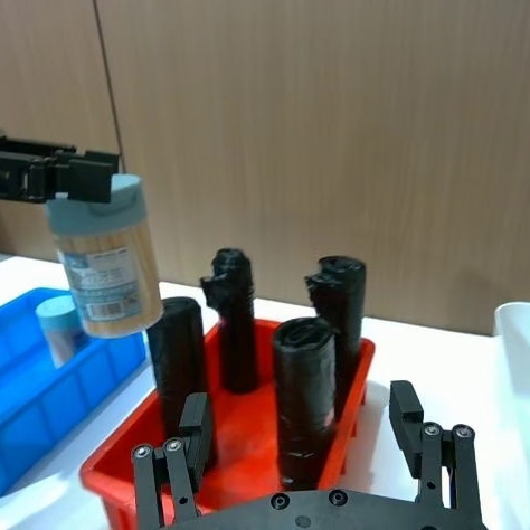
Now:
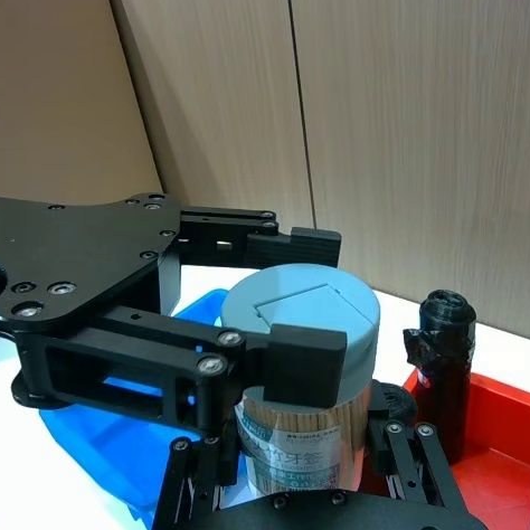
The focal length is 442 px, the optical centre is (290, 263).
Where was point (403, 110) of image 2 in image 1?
[201, 130]
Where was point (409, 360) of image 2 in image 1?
[208, 304]
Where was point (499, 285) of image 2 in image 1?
[286, 267]
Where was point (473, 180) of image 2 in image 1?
[257, 184]
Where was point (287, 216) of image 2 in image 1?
hidden
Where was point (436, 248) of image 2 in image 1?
[237, 243]
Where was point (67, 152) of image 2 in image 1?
out of view
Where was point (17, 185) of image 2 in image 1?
out of view
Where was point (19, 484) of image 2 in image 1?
out of view
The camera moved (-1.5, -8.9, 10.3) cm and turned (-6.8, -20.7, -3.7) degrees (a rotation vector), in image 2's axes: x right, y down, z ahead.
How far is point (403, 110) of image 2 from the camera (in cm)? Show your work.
In image 1: (201, 130)
Lens distortion: small
Corrected for the turn = (201, 130) rotated by (6.8, 20.7, 3.7) degrees = (373, 70)
Parallax in y = 70 − 110 = -40 px
Pixels from centre = 70 − 263 = -193 px
Depth = (focal length × move down − pixels from centre × move ahead) / parallax = (442 × (-8.9) − (-193) × 10.3) / (-40) = (-3933.8 − (-1987.9)) / (-40) = -1945.9 / (-40) = 48.6 cm
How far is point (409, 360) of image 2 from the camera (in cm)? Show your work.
In image 1: (208, 304)
Lens distortion: small
Corrected for the turn = (208, 304) rotated by (6.8, 20.7, 3.7) degrees = (369, 251)
Parallax in y = 251 − 360 = -109 px
Pixels from centre = 251 − 263 = -12 px
Depth = (focal length × move down − pixels from centre × move ahead) / parallax = (442 × (-8.9) − (-12) × 10.3) / (-109) = (-3933.8 − (-123.6)) / (-109) = -3810.2 / (-109) = 35.0 cm
